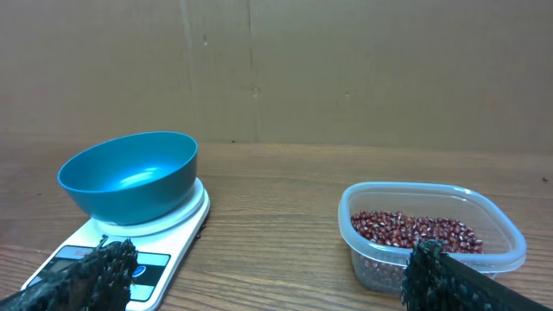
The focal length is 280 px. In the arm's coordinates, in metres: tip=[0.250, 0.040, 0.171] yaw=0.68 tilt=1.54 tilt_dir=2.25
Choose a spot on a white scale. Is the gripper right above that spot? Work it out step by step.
White scale: pixel (162, 238)
Spot straight below the gripper: below the image
Gap right in the image ≈ -0.144 m
Gap up in the image ≈ 0.191 m
Image right, in the arm's axes = (cos(yaw), sin(yaw)) = (cos(0.68), sin(0.68)) = (0.778, 0.629)
Image up, in the arm's axes = (-sin(yaw), cos(yaw)) = (-0.629, 0.778)
Move = gap right × image right + gap up × image up = -0.144 × (0.778, 0.629) + 0.191 × (-0.629, 0.778) = (-0.232, 0.058) m
Goal = tip + move = (0.250, 0.040) + (-0.232, 0.058) = (0.018, 0.098) m
Distance to move = √((-0.232)² + 0.058²) = 0.239 m
Lined up (within 0.02 m)? 0.239 ≥ 0.02, so no
